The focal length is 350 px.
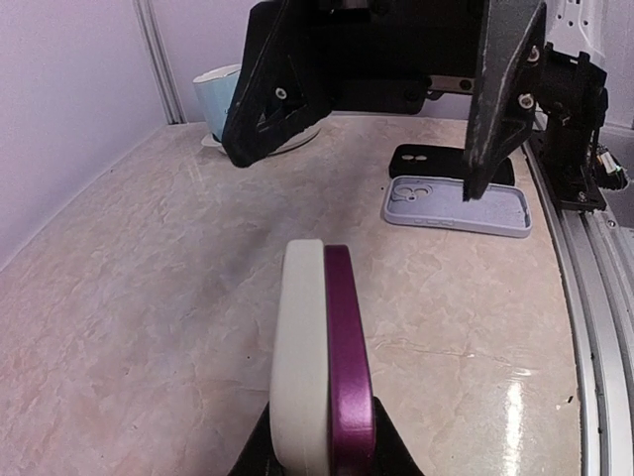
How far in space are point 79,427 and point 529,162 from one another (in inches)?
22.33

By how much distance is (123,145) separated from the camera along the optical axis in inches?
25.55

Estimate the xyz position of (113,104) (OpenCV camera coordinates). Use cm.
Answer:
(-42.2, -27.6, 60.2)

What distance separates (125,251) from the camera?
0.370 m

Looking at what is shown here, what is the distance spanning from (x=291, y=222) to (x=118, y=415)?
24.7 cm

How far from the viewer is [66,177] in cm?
52.7

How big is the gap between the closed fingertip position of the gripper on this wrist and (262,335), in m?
0.172

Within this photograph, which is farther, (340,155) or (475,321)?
(340,155)

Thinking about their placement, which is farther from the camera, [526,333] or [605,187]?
[605,187]

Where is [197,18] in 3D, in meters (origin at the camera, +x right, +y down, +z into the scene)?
(-0.253, -0.462, 0.607)

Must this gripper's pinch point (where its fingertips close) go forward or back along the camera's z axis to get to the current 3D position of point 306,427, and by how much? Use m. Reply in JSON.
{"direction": "back", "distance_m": 0.037}

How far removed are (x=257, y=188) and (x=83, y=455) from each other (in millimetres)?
345

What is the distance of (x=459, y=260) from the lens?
0.289m

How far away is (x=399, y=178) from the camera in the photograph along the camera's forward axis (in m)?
0.384

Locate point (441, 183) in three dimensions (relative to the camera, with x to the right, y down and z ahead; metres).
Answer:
(0.138, -0.061, 0.373)

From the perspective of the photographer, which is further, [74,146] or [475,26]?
[74,146]

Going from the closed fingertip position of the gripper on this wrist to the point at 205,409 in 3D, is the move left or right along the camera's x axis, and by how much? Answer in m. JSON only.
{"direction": "left", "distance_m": 0.079}

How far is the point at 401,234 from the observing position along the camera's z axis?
1.068 feet

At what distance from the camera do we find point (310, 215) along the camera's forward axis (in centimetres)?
36.9

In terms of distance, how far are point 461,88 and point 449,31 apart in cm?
2.8

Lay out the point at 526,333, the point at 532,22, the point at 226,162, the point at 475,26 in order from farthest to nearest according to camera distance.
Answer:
the point at 226,162 > the point at 526,333 > the point at 475,26 > the point at 532,22

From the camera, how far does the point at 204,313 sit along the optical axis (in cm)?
28.3

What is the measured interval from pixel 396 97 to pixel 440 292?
170mm

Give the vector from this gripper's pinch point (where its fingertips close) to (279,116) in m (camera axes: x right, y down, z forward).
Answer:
(-0.017, -0.102, 0.046)

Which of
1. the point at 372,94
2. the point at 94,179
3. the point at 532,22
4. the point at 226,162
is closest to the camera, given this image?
the point at 532,22

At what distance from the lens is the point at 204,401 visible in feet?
0.720

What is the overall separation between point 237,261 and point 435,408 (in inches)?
8.64
